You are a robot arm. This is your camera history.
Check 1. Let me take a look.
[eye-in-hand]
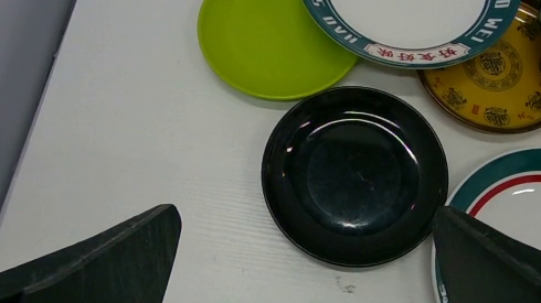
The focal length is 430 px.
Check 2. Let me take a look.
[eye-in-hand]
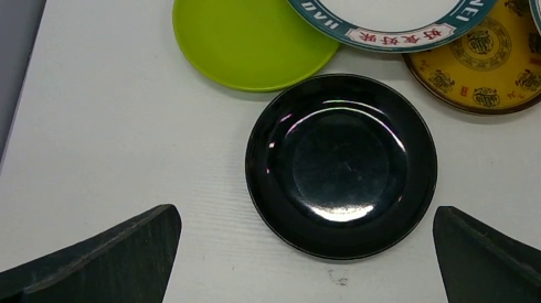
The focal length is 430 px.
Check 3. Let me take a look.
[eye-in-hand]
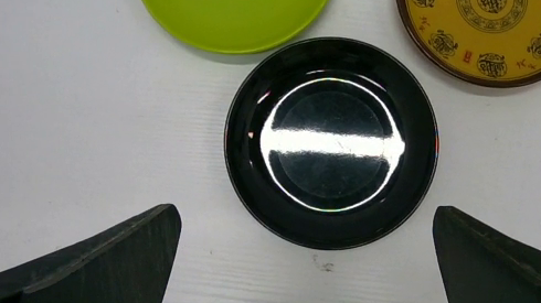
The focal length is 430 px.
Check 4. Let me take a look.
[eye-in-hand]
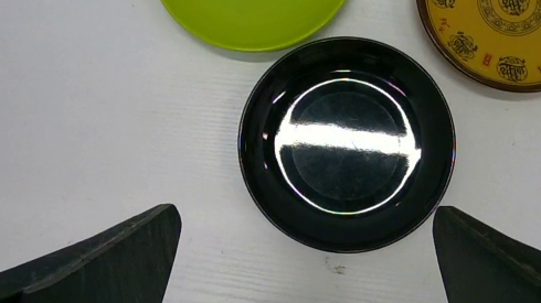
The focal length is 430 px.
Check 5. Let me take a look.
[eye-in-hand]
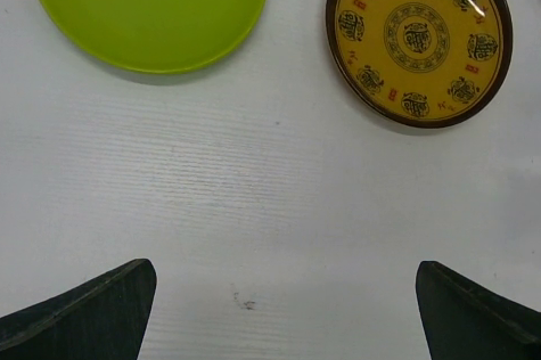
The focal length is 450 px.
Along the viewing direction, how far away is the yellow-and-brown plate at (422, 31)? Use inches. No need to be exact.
about 13 in
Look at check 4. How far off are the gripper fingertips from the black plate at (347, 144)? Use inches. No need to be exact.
about 6 in
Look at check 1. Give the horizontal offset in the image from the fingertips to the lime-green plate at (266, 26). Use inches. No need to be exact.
left 2 in
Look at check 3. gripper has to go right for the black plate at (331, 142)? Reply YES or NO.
YES
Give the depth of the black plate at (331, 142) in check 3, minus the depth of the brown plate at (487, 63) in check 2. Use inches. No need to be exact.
-2 in
